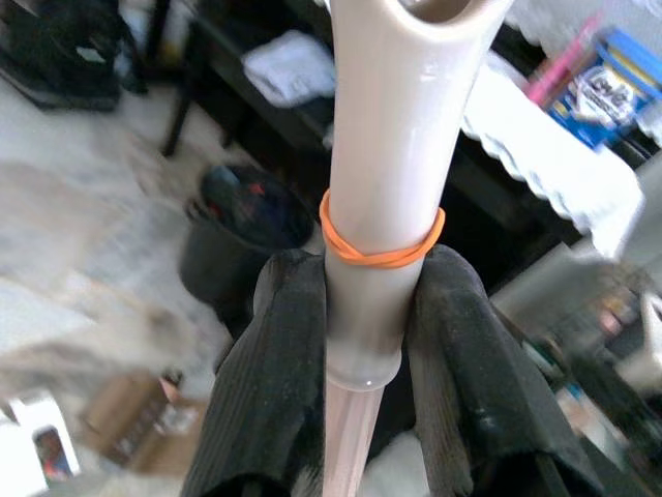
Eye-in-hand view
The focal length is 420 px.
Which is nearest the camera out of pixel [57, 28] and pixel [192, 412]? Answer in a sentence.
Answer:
For pixel [57, 28] versus pixel [192, 412], closer to the camera is pixel [192, 412].
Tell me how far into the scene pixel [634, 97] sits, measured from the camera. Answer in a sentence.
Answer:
As far as I can tell, pixel [634, 97] is 33.0 inches from the camera.
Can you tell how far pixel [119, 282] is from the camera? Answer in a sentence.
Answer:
The distance from the camera to pixel [119, 282] is 38.7 inches.
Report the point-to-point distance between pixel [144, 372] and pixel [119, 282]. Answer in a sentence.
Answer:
The real-world distance between pixel [144, 372] and pixel [119, 282] is approximately 9.1 inches.
